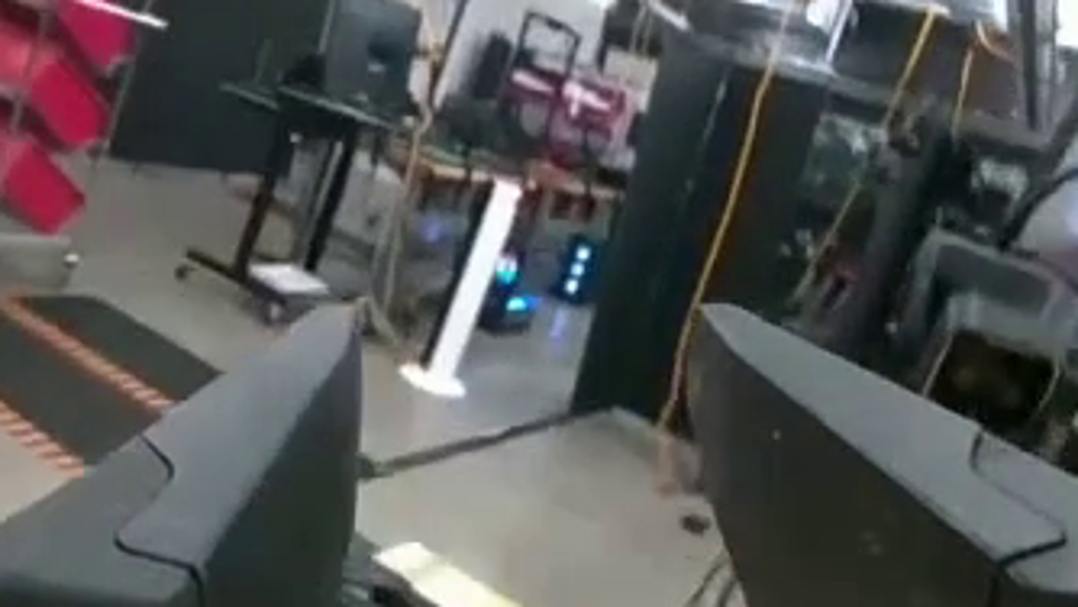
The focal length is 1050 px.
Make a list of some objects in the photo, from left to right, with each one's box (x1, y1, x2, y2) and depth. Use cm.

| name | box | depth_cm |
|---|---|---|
| black standing desk | [174, 84, 397, 323] | 448.5 |
| white post | [400, 178, 523, 397] | 450.2 |

